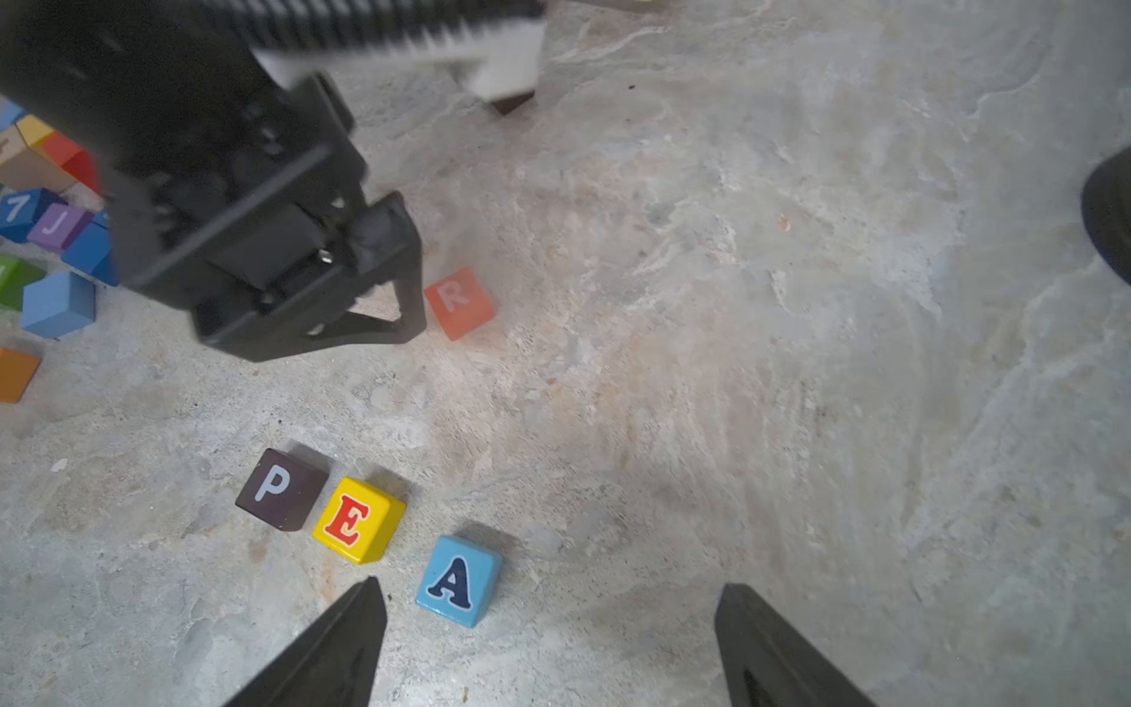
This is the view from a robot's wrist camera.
Sweeping across the picture rightward, which of the block @ (461, 575) or the cube @ (284, 484) gets touched last?
Options: the cube | the block
=> the block
When swapping the block @ (461, 575) and the cube @ (284, 484), which object travels toward the right of the frame: the cube @ (284, 484) or the block @ (461, 575)?
Options: the block | the cube
=> the cube
